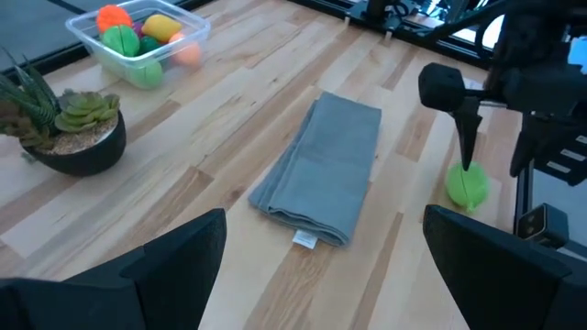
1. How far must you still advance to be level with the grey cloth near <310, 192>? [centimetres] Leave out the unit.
23.4
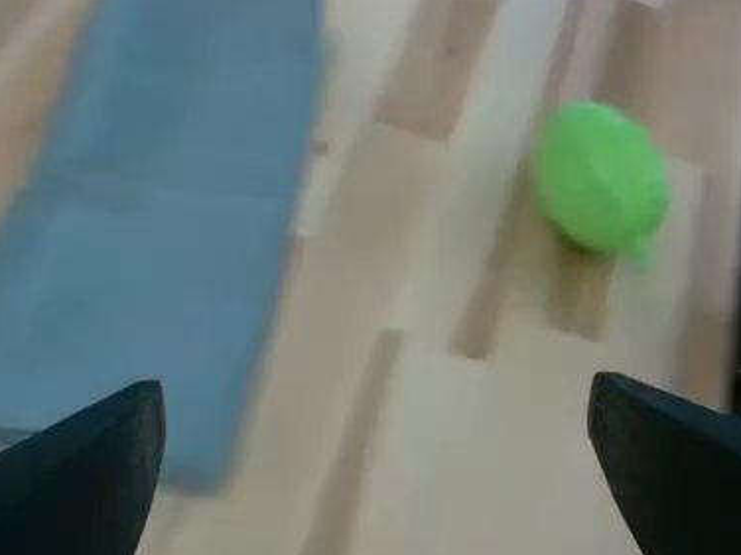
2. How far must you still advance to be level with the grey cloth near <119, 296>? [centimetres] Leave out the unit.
13.5
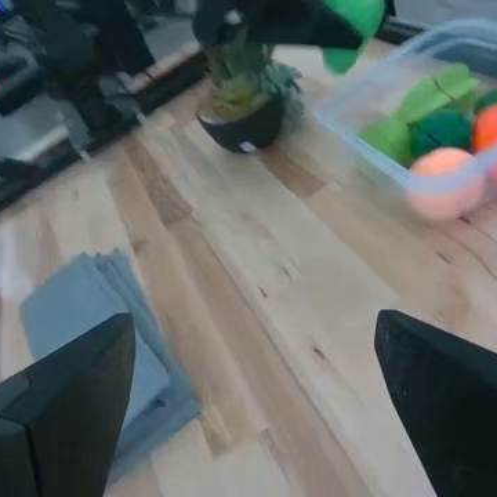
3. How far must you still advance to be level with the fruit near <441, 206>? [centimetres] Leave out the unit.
22.7
